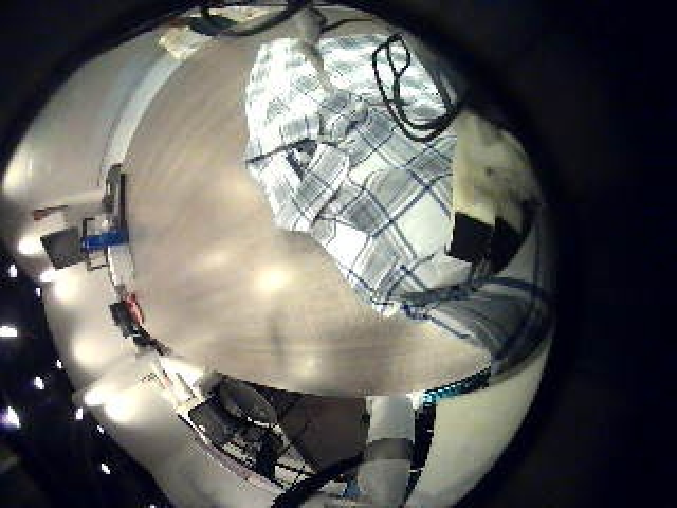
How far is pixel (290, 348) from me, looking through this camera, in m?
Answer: 0.239
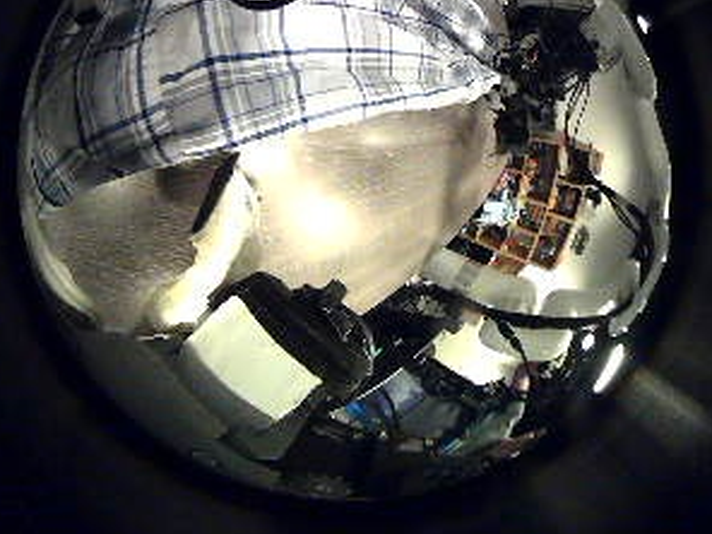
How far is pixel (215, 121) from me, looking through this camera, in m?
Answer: 0.051
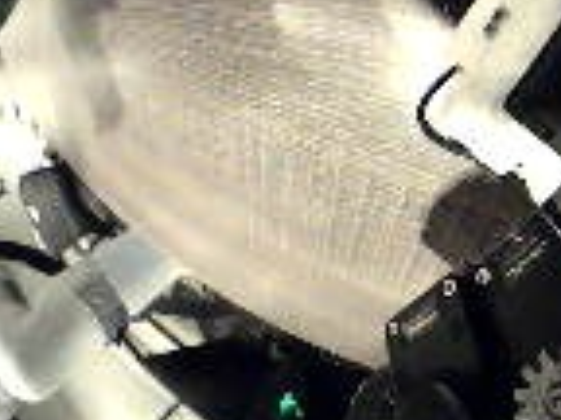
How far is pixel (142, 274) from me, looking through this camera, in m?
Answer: 0.382
